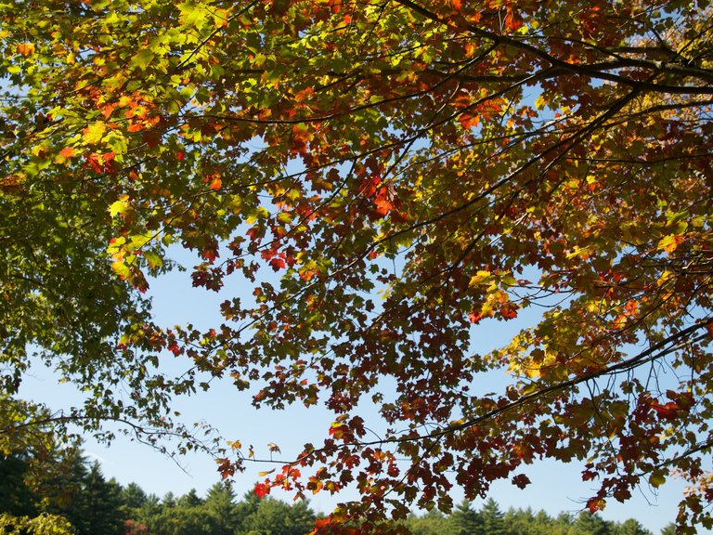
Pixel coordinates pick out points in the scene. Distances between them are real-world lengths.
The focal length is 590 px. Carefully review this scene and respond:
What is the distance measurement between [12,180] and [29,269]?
254 cm

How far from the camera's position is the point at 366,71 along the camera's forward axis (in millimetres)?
4090

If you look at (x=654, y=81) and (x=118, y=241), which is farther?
(x=654, y=81)

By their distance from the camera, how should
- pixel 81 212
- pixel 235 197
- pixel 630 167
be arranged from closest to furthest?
pixel 235 197, pixel 630 167, pixel 81 212

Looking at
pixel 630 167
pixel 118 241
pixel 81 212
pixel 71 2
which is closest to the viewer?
pixel 118 241

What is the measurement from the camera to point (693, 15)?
20.5ft

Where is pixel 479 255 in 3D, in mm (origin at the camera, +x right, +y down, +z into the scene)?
(1096, -104, 5248)

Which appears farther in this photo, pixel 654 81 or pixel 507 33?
pixel 654 81

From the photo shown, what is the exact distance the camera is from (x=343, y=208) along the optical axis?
458cm

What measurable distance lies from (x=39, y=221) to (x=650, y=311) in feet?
21.3

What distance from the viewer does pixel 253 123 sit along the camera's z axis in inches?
173

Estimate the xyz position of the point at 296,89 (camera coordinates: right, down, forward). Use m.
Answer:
(-0.42, -1.25, 4.13)

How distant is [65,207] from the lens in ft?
25.0

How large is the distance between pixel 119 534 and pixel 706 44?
181ft

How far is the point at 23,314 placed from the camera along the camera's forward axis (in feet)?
27.5

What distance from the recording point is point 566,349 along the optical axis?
181 inches

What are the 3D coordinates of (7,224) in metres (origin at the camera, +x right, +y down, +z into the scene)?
(-4.05, -0.50, 6.83)

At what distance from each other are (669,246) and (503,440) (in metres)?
2.54

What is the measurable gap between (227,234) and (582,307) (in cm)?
335

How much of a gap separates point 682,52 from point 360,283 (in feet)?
10.9

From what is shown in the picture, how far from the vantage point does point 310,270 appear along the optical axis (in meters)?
4.93

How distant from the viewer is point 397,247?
5.07m

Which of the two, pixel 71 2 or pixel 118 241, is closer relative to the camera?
pixel 118 241
